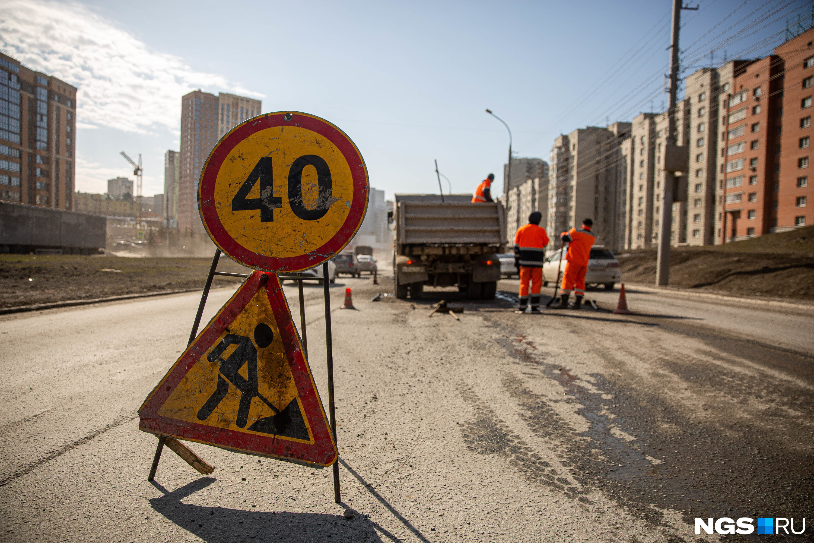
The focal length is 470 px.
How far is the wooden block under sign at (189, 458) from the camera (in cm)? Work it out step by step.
Edge pixels: (164, 437), (211, 473)
Actual size ≈ 33.3 cm
Size in the image = √((211 - 164)² + (473 - 437)²) = 59 px
Depth = focal length · actual size / size in the image = 470 · 33.3 / 59 = 265.3 cm
